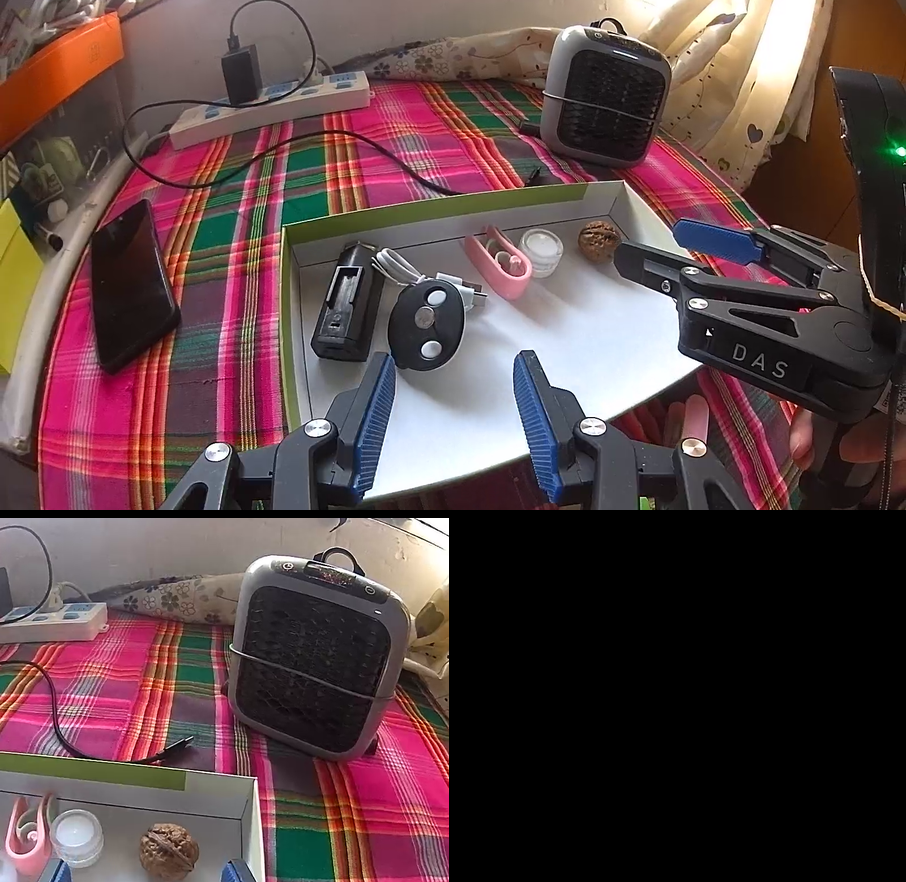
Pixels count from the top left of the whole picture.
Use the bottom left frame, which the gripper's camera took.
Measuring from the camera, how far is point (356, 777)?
0.25 metres

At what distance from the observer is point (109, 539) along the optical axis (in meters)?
0.44

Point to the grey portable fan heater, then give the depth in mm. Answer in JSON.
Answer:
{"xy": [316, 658], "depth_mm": 222}

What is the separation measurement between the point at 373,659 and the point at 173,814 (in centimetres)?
15.4

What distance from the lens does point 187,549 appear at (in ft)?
1.50

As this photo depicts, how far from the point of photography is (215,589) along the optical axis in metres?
0.42

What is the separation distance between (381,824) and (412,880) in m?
0.05

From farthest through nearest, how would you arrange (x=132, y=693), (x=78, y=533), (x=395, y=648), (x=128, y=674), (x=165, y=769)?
(x=78, y=533)
(x=128, y=674)
(x=132, y=693)
(x=395, y=648)
(x=165, y=769)

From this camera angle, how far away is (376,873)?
0.18m

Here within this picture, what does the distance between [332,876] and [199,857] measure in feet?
0.26

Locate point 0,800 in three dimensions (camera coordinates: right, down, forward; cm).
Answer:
(-13.7, 5.8, 17.6)

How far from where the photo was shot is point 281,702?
24.3 cm

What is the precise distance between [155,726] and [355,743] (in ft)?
0.49

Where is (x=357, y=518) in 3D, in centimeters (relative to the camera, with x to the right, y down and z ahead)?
(20.3, -26.7, 42.9)

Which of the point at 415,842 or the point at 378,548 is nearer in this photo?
the point at 415,842

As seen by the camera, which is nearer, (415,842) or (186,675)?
(415,842)

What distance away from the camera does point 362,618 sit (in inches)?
7.81

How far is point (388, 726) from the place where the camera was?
12.82 inches
